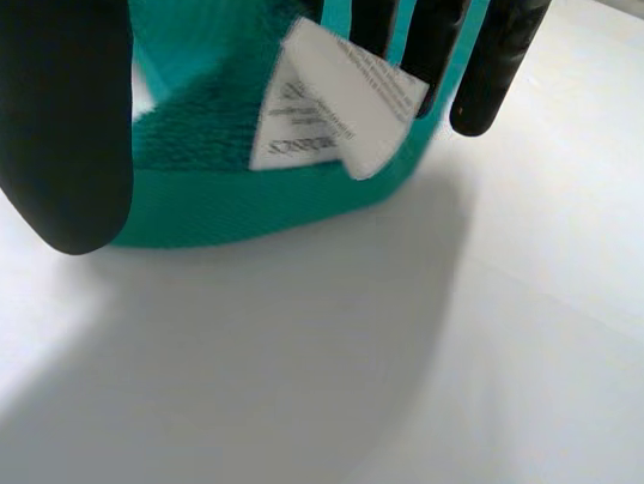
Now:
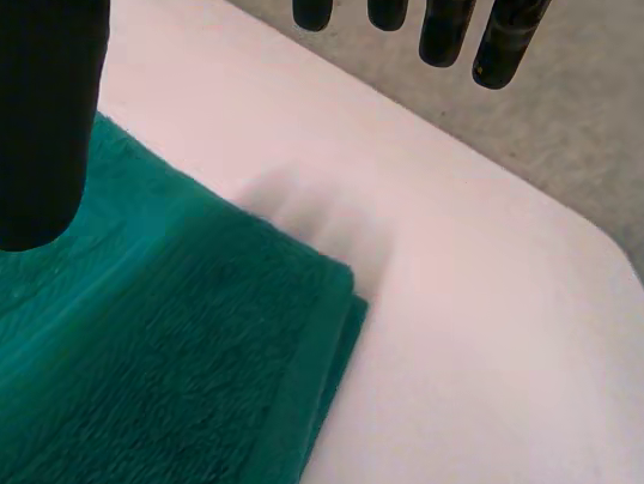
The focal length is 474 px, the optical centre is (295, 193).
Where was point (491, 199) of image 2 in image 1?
[629, 41]
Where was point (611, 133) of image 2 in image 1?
out of view
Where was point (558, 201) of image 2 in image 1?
out of view
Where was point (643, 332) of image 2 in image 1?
out of view
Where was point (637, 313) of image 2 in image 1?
out of view
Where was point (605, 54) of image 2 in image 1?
out of view
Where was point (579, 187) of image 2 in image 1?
out of view
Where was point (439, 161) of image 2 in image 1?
[567, 13]
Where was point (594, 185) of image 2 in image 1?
out of view
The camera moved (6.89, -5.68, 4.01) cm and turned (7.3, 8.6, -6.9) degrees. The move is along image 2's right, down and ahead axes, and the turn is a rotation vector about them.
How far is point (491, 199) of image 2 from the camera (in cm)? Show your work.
In image 1: (629, 41)
Lens distortion: small
Corrected for the turn = (629, 41) rotated by (-7.3, -8.6, 6.9) degrees = (536, 148)
Parallax in y = 148 - 199 = -51 px
Pixels from centre = 148 - 193 = -45 px
Depth = (focal length * move down - pixels from centre * move ahead) / parallax = (474 * (-5.68) - (-45) * 4.01) / (-51) = (-2692.32 - (-180.45)) / (-51) = -2511.87 / (-51) = 49.3 cm
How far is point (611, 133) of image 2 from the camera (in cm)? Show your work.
In image 1: out of view, so can't triangulate
Depth: about 52.8 cm
